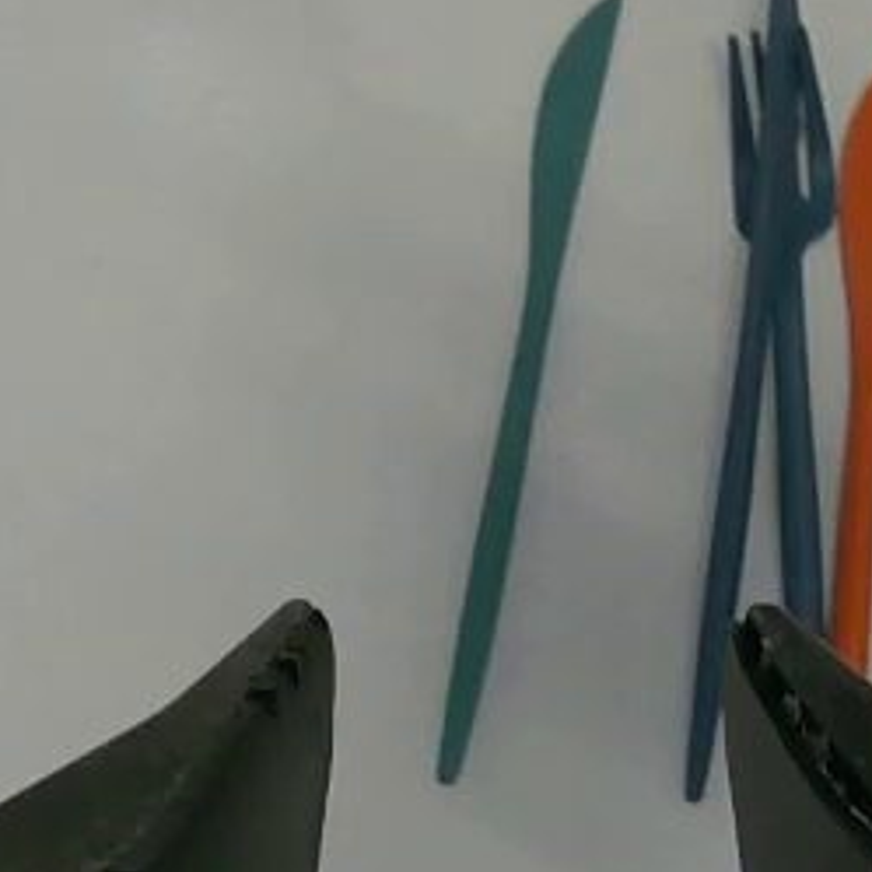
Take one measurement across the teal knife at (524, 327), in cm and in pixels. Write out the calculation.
Actual span ≈ 18.1 cm
Opposite edges: (437, 763), (589, 8)
Span in the image = √((589 − 437)² + (763 − 8)²) = 770 px
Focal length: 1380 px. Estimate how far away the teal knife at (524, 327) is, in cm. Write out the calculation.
Depth = focal length × actual span / span in the image = 1380 × 18.1 / 770 = 32.4 cm
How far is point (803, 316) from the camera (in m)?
0.303
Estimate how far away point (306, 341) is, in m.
0.341
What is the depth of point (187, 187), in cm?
35.3
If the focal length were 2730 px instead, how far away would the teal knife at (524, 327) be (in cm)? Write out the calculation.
Depth = focal length × actual span / span in the image = 2730 × 18.1 / 770 = 64.2 cm
